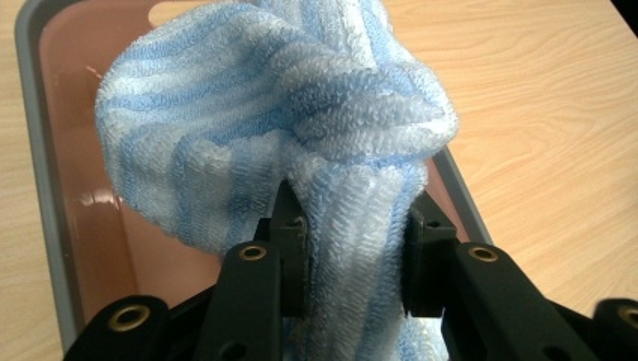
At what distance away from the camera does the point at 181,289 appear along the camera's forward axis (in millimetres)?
198

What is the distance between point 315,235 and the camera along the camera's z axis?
0.081 metres

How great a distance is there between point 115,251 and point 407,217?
17.9cm

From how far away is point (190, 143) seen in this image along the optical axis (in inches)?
3.79

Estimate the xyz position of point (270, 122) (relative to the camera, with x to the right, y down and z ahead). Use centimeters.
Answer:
(-1.4, -1.7, 9.8)

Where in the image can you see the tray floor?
[91,224]

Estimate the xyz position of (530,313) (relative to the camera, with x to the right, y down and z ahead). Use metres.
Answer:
(0.035, 0.022, 0.053)

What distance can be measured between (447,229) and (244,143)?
6.1 centimetres

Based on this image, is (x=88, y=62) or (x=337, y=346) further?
(x=88, y=62)

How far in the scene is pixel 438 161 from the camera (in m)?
0.184

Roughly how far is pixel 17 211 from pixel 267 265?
21.2cm

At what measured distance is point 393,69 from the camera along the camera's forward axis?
0.084m

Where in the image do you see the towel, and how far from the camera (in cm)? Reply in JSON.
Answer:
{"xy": [301, 127], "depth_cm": 8.9}

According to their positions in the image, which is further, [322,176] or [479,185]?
[479,185]

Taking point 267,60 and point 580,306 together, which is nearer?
point 267,60

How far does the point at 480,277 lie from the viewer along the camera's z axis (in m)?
0.062

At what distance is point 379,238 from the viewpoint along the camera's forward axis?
0.078m

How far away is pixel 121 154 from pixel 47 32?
10.7cm

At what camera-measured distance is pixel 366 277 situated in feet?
0.260
